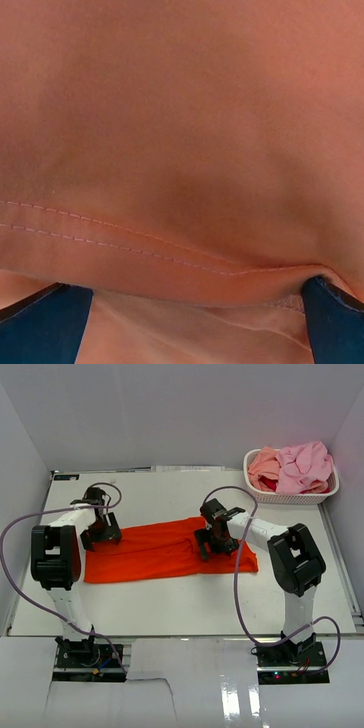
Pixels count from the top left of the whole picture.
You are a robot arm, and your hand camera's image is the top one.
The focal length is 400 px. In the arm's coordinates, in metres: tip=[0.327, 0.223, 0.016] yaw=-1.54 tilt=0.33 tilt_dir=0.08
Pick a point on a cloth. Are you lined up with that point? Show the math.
Cloth: at (222, 122)
Spot straight below the gripper: (195, 284)
Gap right in the picture ≈ 0.009 m
Gap up in the picture ≈ 0.061 m
Picture right, in the arm's axes = (cos(yaw), sin(yaw)) = (cos(-1.54), sin(-1.54)) = (0.031, -1.000)
Picture up, in the arm's axes = (-sin(yaw), cos(yaw)) = (1.000, 0.031)
Move = gap right × picture right + gap up × picture up = 0.009 × (0.031, -1.000) + 0.061 × (1.000, 0.031) = (0.061, -0.007) m
New position = tip + move = (0.327, 0.223) + (0.061, -0.007) = (0.388, 0.216) m
Length of the move = √(0.061² + (-0.007)²) = 0.061 m
Lined up (within 0.02 m)? 0.061 ≥ 0.02, so no
